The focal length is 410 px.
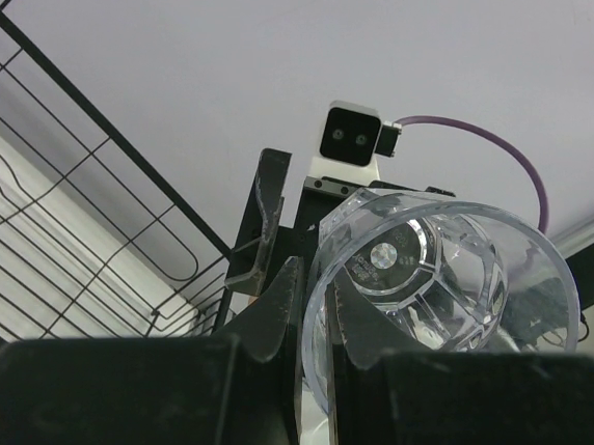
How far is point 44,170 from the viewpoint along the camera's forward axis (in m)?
0.578

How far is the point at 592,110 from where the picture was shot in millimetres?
596

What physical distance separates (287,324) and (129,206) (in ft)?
1.916

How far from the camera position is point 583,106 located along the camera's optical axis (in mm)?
593

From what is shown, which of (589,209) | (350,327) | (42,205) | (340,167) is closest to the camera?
(350,327)

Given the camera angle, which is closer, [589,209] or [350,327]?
[350,327]

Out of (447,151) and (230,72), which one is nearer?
(230,72)

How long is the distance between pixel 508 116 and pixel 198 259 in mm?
528

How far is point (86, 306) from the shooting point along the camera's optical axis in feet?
1.676

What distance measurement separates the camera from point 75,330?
0.479 metres

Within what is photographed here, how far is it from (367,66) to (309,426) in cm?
47.4

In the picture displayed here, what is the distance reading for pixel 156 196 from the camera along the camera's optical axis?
1.994 ft

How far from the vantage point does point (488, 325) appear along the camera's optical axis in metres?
0.151

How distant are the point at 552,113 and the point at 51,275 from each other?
2.403 ft

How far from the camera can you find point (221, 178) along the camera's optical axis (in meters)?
0.657

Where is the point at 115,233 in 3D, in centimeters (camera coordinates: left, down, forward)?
(27.6, 1.7, 62.6)

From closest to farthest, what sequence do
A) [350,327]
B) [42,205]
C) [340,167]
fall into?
[350,327] < [340,167] < [42,205]

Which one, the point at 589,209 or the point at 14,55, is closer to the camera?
the point at 14,55

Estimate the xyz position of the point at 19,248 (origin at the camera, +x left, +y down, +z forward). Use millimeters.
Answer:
(323, 30, 479)

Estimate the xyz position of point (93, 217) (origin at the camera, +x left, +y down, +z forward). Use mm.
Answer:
(302, -8, 612)

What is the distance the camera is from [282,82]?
589 mm

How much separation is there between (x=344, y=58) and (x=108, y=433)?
602mm

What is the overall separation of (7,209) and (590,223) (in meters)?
0.873
